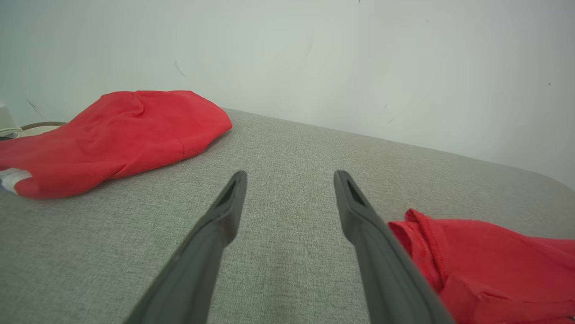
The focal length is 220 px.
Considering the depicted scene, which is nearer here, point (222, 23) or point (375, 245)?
point (375, 245)

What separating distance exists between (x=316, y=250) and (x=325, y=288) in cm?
2.9

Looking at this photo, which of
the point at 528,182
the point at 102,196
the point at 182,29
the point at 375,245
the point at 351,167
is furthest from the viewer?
the point at 182,29

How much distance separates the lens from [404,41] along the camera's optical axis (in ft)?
1.596

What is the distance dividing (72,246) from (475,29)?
74.7 centimetres

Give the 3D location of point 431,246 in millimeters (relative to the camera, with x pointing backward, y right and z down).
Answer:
(-184, 124, 78)

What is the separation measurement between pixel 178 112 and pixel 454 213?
1.190 ft

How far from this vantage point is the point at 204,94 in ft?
1.823

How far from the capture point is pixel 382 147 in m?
0.373

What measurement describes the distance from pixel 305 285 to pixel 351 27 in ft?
1.664

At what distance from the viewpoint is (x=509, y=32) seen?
46.9cm

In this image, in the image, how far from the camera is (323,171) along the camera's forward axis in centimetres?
27.4

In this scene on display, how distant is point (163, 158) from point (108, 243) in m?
0.090

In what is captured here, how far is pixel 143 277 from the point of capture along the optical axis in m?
0.145

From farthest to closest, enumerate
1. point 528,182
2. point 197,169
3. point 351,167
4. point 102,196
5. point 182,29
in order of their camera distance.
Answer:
point 182,29
point 528,182
point 351,167
point 197,169
point 102,196

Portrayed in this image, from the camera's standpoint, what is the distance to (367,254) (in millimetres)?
69

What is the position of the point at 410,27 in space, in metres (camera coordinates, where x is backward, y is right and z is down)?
(-0.473, 0.272, -0.282)

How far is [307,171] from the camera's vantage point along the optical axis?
267 millimetres

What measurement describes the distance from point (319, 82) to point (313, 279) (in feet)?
1.520

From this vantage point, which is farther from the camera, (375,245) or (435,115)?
(435,115)

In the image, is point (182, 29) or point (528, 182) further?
point (182, 29)

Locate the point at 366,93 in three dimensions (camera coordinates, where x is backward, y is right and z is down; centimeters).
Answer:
(-54.7, 19.8, -15.3)

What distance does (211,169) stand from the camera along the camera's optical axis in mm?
240
